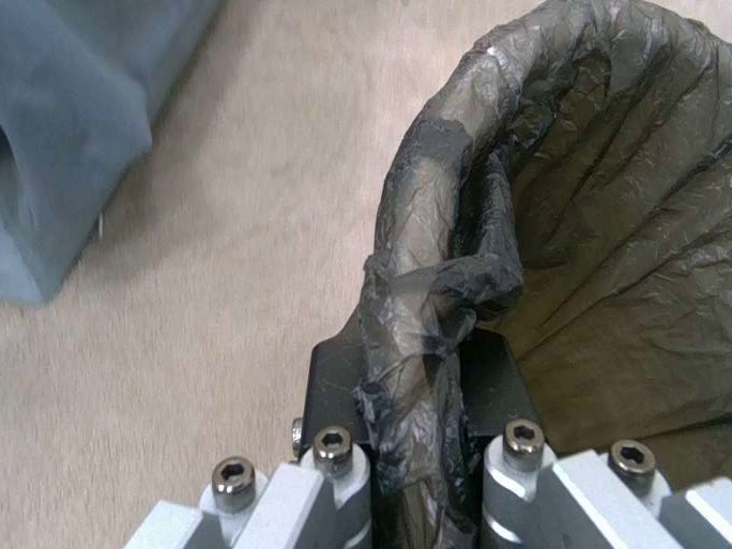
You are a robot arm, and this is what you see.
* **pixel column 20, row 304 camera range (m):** 0.53
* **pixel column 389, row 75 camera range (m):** 0.76
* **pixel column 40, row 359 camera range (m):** 0.50
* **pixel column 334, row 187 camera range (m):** 0.64
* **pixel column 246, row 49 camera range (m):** 0.79
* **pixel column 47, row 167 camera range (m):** 0.41
